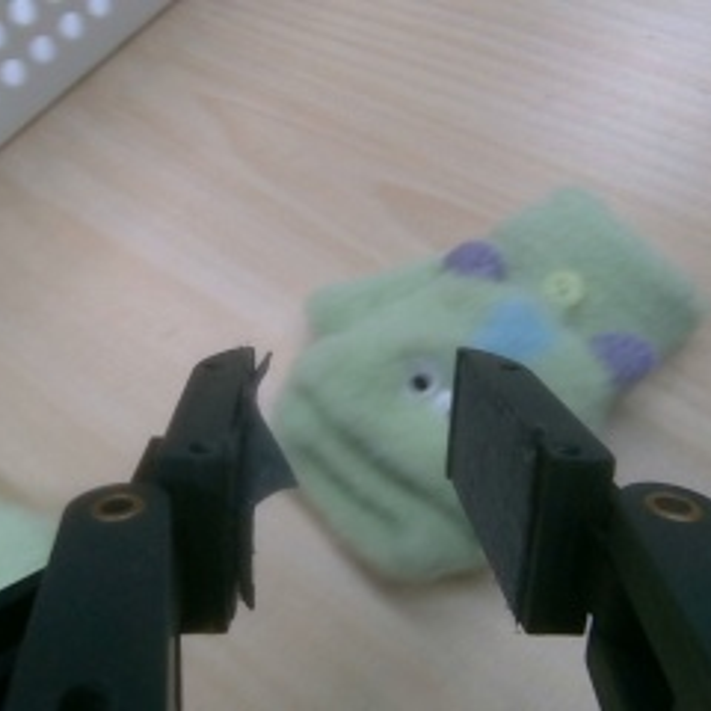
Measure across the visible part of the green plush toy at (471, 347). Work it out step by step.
Actual size ≈ 11.7 cm
Edge pixels: (320, 515), (600, 205)
Size in the image = sqrt((600 - 320)^2 + (515 - 205)^2) = 418 px
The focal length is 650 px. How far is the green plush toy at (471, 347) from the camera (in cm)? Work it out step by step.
Depth = focal length * actual size / size in the image = 650 * 11.7 / 418 = 18.2 cm
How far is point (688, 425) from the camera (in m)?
0.17
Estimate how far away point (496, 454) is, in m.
0.08
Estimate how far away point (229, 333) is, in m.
0.20
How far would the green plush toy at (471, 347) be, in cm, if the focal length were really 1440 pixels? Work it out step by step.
Depth = focal length * actual size / size in the image = 1440 * 11.7 / 418 = 40.3 cm
